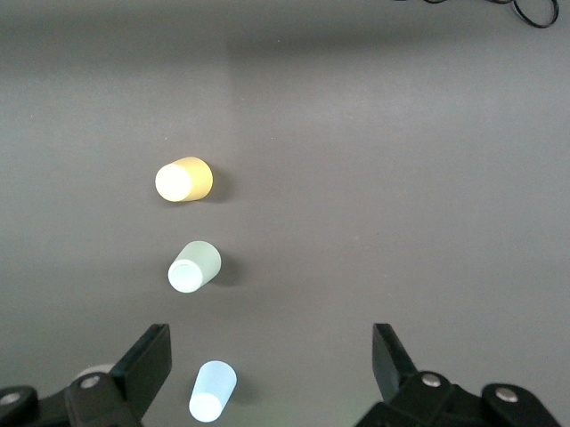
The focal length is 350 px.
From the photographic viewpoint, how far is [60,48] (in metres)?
0.572

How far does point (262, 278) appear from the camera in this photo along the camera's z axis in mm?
629

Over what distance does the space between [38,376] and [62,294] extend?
191 mm

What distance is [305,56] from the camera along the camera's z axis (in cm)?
55.7

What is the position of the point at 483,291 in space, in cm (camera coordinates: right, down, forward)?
(35.2, 13.8, 61.4)

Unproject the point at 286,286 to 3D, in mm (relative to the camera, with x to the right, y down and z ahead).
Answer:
(-2, 130, 629)

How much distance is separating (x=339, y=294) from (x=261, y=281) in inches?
5.69

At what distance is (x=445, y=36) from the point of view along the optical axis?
1.778 feet

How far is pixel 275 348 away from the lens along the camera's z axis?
65.3 centimetres

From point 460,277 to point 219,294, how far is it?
436 mm

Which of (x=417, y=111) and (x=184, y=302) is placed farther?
(x=184, y=302)

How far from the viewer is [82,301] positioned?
0.654 meters

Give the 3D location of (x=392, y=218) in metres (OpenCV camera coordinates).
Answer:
(0.182, 0.006, 0.598)

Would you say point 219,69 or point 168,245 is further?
point 168,245

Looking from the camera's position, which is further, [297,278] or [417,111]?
[297,278]

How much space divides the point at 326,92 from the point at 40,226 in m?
0.569

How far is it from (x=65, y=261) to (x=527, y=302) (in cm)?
85.2

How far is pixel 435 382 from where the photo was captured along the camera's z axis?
10.1 centimetres

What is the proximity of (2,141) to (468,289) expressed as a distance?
2.862 feet

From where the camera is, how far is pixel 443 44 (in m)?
0.544

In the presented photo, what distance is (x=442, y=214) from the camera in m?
0.592
